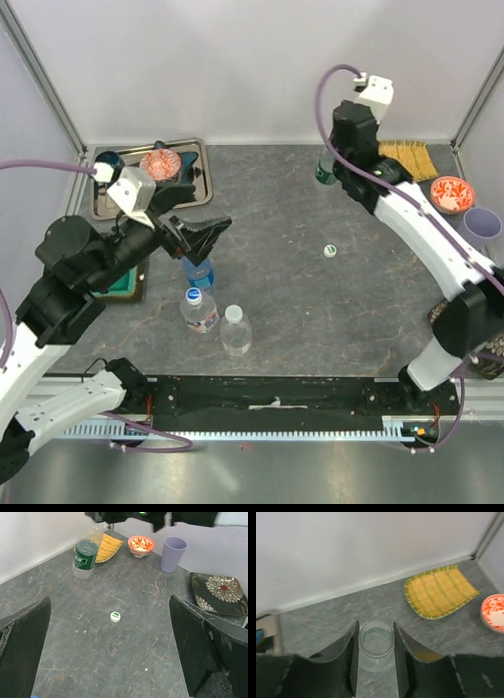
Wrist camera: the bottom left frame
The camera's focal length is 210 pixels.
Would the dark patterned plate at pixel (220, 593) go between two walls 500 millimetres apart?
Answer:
yes
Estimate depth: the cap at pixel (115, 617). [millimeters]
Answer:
Approximately 662 millimetres.
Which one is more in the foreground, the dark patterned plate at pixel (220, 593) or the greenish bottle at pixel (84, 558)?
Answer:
Pretty sure it's the greenish bottle.
